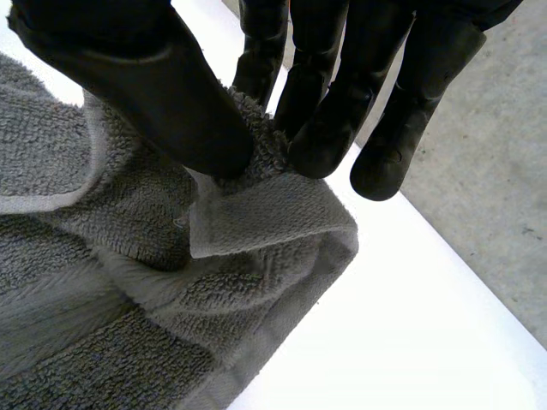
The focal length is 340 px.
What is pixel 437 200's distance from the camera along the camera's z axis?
0.592m

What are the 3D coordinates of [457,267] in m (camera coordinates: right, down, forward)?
(0.294, 0.100, 0.541)

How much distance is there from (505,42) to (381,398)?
534 mm

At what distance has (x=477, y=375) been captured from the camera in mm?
351

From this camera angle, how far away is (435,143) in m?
0.577

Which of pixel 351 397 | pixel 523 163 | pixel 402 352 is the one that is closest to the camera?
pixel 351 397

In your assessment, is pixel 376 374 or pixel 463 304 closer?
pixel 376 374

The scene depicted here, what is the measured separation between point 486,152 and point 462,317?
276 millimetres

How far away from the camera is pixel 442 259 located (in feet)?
1.704

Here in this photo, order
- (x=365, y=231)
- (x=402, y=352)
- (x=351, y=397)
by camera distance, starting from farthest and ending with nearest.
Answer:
(x=365, y=231), (x=402, y=352), (x=351, y=397)

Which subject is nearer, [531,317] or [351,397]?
[351,397]

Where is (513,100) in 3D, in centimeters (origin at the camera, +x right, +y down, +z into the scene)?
(36.3, -15.8, 50.8)

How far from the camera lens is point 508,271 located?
555 millimetres

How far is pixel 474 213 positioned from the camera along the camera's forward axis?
0.566 m

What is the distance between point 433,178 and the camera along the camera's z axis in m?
0.590

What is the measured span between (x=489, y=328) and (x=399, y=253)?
17.4cm

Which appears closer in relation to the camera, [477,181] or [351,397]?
[351,397]

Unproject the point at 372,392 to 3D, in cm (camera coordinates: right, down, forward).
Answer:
(7.0, 13.3, 23.9)

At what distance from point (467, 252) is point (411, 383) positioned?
0.388 m

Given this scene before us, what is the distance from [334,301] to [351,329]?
0.97 inches

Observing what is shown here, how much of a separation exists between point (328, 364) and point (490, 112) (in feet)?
1.621

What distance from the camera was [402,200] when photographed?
59.3 centimetres

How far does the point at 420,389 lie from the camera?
27.4cm
